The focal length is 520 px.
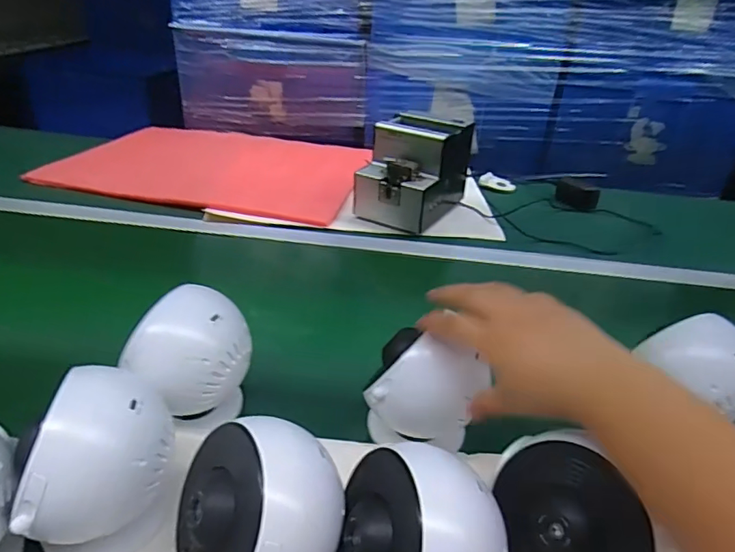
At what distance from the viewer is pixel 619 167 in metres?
1.186

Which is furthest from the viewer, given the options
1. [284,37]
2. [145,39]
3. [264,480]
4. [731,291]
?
[145,39]

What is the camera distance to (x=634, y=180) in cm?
119.2

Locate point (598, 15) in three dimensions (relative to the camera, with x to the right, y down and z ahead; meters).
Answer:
(0.445, -0.503, 1.011)

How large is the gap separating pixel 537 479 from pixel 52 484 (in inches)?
11.25

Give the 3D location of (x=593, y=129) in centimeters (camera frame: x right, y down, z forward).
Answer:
(49.3, -32.0, 114.4)

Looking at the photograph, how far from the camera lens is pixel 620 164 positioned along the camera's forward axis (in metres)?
1.183

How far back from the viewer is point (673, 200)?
0.884m

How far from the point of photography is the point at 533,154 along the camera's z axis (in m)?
1.163

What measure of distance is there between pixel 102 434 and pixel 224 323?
0.437 ft

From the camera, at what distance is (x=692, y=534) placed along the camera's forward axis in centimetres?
25.3

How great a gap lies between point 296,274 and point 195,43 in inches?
21.75

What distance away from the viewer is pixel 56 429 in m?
0.303

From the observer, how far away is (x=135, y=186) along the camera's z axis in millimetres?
924

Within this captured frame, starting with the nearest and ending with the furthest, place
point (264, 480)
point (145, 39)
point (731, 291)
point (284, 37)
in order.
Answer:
point (264, 480) → point (731, 291) → point (284, 37) → point (145, 39)

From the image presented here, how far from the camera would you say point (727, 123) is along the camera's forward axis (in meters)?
1.101

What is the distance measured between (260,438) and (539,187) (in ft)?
2.895

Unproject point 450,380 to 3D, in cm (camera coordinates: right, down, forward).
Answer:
(6.7, 8.4, 42.2)

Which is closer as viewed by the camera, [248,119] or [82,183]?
[82,183]

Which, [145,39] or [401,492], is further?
[145,39]

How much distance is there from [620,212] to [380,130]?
1.517 feet

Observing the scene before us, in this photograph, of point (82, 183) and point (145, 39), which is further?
point (145, 39)

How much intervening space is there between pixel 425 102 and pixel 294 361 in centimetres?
68.6
